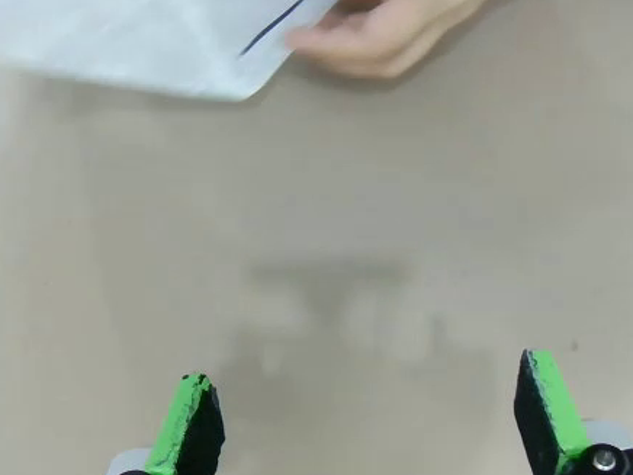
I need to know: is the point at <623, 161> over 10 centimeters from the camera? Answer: Yes.
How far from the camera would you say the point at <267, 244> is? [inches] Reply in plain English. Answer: Looking through the camera, the point at <267, 244> is about 11.0 inches away.
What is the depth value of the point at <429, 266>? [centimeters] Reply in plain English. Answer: The point at <429, 266> is at a depth of 28.3 centimeters.
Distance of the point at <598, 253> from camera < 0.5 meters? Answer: Yes.
